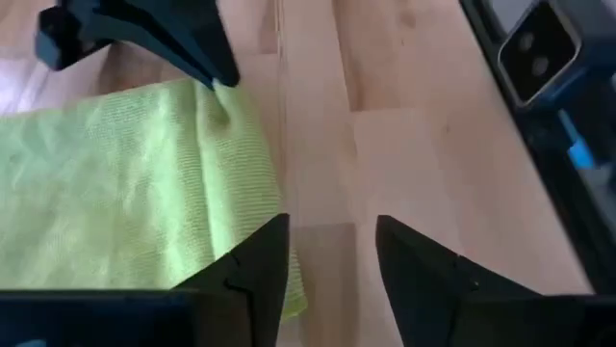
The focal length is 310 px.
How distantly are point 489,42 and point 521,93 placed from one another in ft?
0.21

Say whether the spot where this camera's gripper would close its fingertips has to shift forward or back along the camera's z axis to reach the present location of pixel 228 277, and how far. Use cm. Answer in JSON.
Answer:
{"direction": "back", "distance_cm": 4.6}

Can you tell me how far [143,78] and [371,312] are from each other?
20.7 centimetres

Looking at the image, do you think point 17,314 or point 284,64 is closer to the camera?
point 17,314

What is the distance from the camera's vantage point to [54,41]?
190 mm

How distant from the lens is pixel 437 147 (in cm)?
18.0

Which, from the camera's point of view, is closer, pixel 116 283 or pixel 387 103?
pixel 116 283

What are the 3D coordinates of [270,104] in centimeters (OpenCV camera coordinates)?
(-2.5, -4.6, 19.9)

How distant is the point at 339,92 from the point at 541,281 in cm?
14.9

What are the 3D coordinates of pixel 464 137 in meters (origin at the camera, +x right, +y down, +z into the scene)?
(0.090, -0.023, 0.182)

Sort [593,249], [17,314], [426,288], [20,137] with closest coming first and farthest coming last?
[17,314], [426,288], [593,249], [20,137]

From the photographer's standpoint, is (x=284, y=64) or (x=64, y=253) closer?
(x=64, y=253)

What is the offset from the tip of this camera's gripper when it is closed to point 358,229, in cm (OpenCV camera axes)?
(1.4, 0.8, 5.1)

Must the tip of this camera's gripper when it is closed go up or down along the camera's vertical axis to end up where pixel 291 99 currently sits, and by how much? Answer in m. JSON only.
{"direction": "up", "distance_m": 0.068}

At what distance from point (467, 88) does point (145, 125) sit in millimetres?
204

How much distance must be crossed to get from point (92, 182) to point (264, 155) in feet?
0.33

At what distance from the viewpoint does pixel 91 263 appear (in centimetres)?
15.7

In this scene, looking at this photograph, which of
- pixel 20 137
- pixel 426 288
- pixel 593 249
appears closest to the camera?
pixel 426 288

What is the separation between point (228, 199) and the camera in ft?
0.52

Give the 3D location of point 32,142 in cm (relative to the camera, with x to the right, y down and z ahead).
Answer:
(-17.0, -2.1, 18.8)

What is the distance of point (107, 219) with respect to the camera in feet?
0.55

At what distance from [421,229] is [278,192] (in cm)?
7.6

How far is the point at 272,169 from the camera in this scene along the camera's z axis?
172 mm

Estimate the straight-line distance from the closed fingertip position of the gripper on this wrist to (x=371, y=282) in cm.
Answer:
5.3

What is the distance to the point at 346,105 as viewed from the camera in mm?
196

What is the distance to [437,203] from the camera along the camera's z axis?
16.5cm

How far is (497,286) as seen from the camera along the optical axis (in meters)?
0.06
